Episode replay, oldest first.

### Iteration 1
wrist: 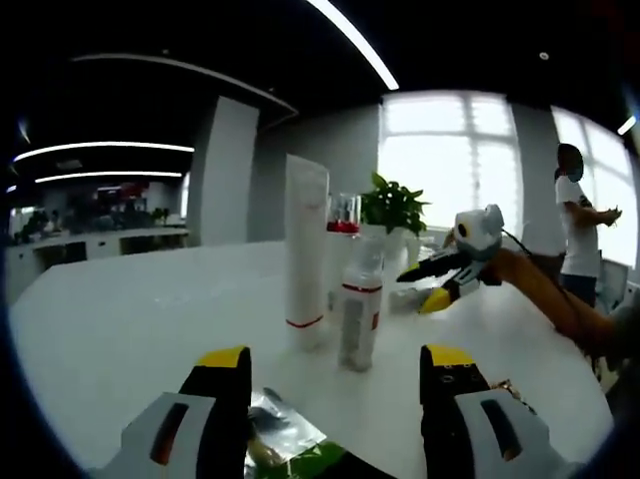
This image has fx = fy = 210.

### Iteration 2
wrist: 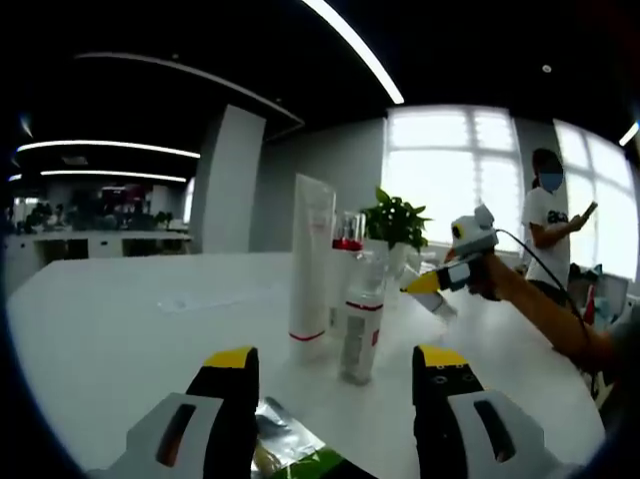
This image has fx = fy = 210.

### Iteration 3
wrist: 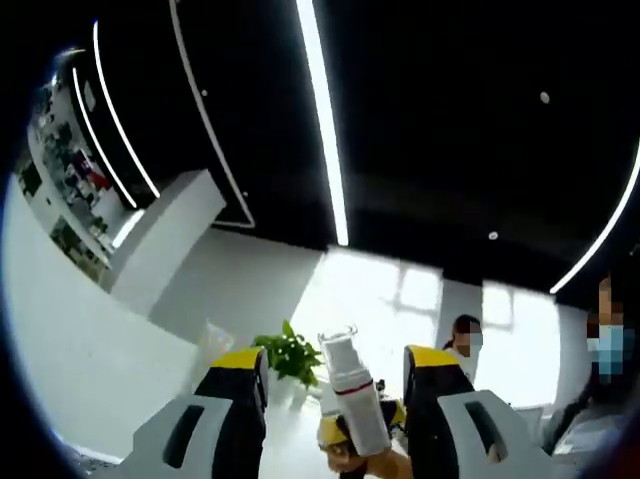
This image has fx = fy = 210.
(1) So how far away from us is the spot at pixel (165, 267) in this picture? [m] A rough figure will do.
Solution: That's 2.12 m.
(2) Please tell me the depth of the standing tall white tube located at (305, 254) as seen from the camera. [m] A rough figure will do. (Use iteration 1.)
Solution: I'd estimate 0.19 m.
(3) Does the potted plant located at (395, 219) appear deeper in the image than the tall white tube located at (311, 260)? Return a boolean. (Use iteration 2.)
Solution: True
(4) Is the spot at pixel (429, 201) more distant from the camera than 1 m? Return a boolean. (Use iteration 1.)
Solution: True
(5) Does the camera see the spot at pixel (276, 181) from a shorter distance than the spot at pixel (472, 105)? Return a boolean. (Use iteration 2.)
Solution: False
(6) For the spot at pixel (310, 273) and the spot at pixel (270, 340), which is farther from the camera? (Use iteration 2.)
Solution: The spot at pixel (270, 340) is the more distant one.
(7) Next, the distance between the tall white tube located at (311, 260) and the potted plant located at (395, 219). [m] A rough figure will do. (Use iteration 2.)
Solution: I'd say 0.78 m.
